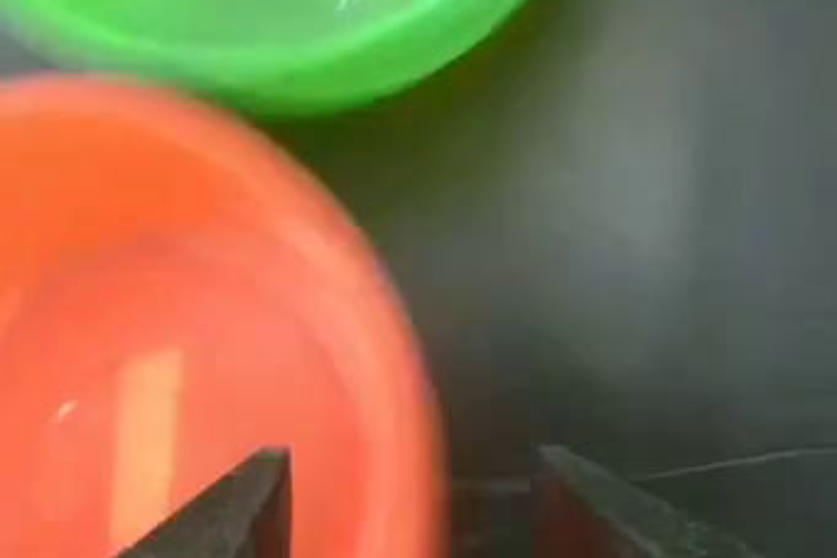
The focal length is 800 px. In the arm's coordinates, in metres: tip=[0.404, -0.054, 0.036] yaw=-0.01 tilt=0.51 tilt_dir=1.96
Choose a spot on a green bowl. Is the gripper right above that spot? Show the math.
Green bowl: at (288, 1)
Spot straight below the gripper: (445, 468)
Offset right in the picture ≈ -0.028 m
Offset up in the picture ≈ 0.093 m
Picture right, in the arm's axes = (cos(yaw), sin(yaw)) = (cos(-0.01), sin(-0.01)) = (1.000, -0.010)
Picture up, in the arm's axes = (-sin(yaw), cos(yaw)) = (0.010, 1.000)
Move = offset right * picture right + offset up * picture up = -0.028 * (1.000, -0.010) + 0.093 * (0.010, 1.000) = (-0.027, 0.093) m
New position = tip + move = (0.404, -0.054) + (-0.027, 0.093) = (0.377, 0.039) m
Distance to move = sqrt((-0.027)^2 + 0.093^2) = 0.097 m
Lined up (within 0.02 m)? 0.097 >= 0.02, so no
